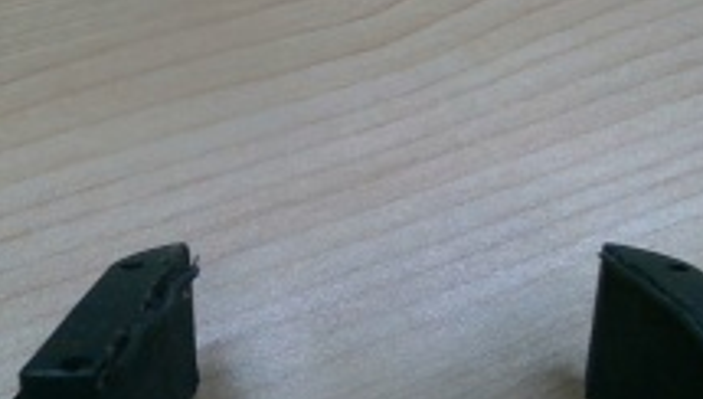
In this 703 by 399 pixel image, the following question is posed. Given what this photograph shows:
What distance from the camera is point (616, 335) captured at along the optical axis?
3.40 inches

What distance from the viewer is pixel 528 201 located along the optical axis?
0.412 ft

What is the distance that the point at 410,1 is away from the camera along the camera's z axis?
0.504 feet

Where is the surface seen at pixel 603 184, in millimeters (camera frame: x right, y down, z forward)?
(44, -2, 128)

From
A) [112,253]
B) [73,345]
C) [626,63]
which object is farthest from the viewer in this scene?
[626,63]

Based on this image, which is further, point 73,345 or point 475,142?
point 475,142

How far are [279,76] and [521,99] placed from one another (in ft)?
0.153

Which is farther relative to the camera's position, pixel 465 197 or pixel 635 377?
pixel 465 197

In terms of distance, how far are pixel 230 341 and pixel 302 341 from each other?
0.011m

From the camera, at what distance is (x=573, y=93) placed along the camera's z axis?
0.140 metres

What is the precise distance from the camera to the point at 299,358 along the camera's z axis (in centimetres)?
10.8

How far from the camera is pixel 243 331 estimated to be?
0.361 feet

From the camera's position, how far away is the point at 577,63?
0.145 meters

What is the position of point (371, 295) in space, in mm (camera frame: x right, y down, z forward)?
(3, 16, 114)

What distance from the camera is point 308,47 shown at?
5.72 inches

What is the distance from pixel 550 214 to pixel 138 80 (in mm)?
82

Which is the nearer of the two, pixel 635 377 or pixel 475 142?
pixel 635 377

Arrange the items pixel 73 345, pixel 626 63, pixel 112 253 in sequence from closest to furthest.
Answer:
pixel 73 345, pixel 112 253, pixel 626 63

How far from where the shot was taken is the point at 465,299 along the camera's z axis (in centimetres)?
11.4

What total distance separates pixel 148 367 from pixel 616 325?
55 millimetres

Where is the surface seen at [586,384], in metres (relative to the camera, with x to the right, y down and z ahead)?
(0.035, 0.028, 0.106)

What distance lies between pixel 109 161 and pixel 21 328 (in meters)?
0.034
